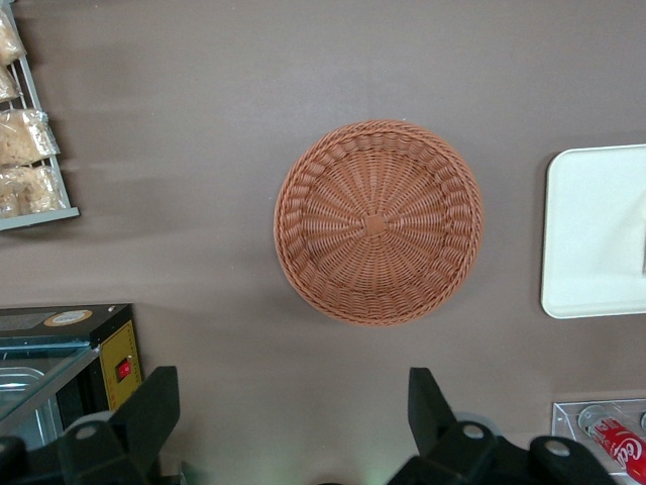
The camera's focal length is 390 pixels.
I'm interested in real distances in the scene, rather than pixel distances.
How long would a straight line from the spot at pixel (258, 220) to the spot at pixel (66, 185) be?
299 mm
What's the z-distance of the spot at pixel (279, 158) from the camera?
585 mm
Please estimate how far the basket at pixel (378, 220) lies from the spot at pixel (118, 44).
450 mm
